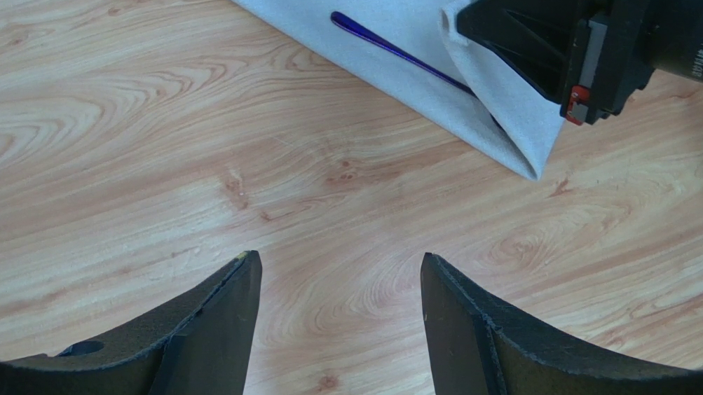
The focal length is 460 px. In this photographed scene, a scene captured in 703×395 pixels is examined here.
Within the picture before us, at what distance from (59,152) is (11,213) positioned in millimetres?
58

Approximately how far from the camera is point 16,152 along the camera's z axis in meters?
0.338

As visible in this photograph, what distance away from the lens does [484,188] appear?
0.397 metres

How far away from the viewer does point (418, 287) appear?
1.246 ft

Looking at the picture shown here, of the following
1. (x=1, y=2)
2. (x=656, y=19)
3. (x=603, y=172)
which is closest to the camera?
(x=656, y=19)

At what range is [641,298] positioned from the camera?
0.413 metres

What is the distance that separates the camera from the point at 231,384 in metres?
0.110

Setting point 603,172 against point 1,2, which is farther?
point 603,172

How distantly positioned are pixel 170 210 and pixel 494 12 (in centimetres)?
26.7

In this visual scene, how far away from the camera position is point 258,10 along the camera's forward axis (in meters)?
0.374

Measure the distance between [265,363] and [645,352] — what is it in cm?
33.8

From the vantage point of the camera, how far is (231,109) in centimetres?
36.7

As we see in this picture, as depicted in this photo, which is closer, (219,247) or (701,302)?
(219,247)

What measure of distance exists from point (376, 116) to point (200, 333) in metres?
0.319

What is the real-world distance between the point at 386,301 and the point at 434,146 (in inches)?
5.42

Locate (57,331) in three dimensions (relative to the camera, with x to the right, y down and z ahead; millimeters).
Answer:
(-221, 101, 331)

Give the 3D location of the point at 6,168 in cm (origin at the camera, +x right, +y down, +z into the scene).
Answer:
(-26.1, -2.2, 33.6)

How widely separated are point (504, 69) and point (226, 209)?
9.75 inches

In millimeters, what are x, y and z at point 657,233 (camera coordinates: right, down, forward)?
(282, 33, 421)

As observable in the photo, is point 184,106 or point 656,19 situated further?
point 184,106

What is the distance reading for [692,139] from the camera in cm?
43.5

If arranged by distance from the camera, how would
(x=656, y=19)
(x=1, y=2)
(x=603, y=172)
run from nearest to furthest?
(x=656, y=19) < (x=1, y=2) < (x=603, y=172)

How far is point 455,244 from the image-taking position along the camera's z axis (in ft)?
1.274
